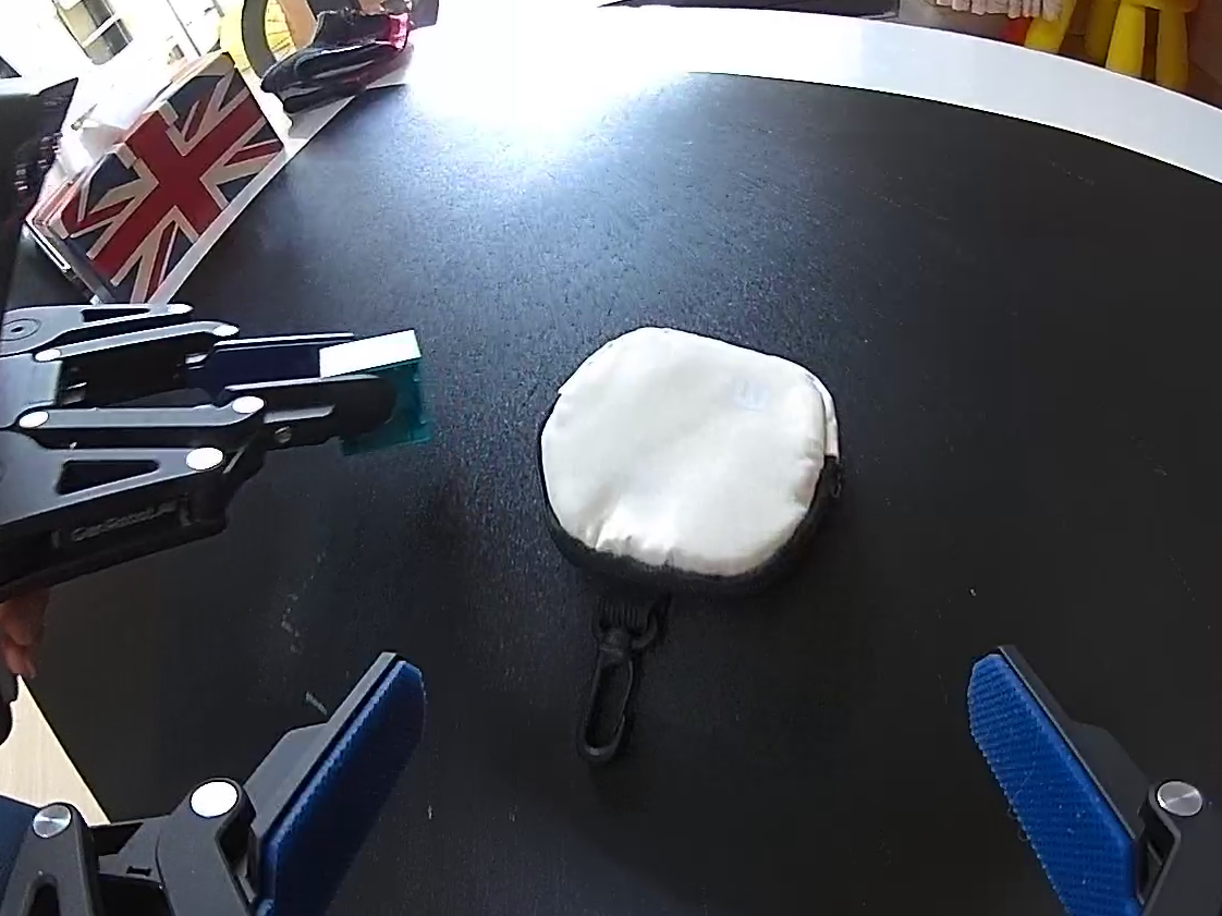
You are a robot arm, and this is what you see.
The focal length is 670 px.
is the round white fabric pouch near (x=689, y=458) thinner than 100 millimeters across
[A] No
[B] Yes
[B] Yes
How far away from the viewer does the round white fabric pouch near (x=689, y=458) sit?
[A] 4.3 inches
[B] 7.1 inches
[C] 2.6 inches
[B] 7.1 inches
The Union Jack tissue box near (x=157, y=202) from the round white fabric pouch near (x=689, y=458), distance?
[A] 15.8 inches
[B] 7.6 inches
[A] 15.8 inches
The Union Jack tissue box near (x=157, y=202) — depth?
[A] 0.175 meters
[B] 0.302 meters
[B] 0.302 meters
